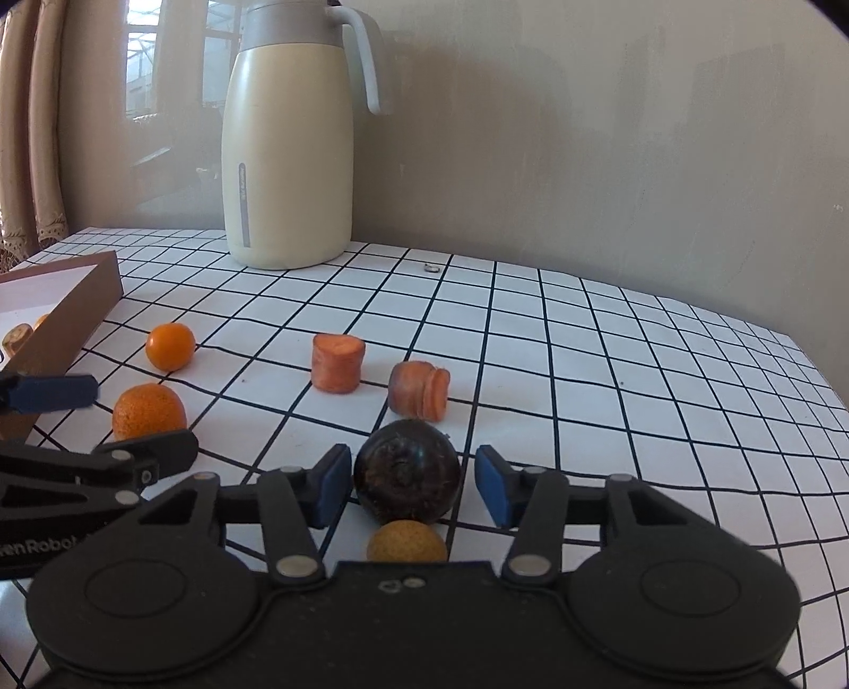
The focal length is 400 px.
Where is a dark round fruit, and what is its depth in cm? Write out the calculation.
Pixel: (405, 467)
Edges: (353, 471), (460, 471)
Size in pixels = 460 - 353 = 107 px
Real size: about 3.8 cm
Depth = focal length * real size / size in pixels = 400 * 3.8 / 107 = 14.2 cm
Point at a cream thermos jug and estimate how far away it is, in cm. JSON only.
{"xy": [287, 144], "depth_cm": 29.1}
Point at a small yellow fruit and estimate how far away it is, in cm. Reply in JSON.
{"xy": [399, 541], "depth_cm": 12.5}
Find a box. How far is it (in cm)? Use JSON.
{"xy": [93, 278], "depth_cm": 24.4}
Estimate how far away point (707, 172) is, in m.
0.316
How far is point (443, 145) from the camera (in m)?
0.382
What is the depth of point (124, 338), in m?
0.250
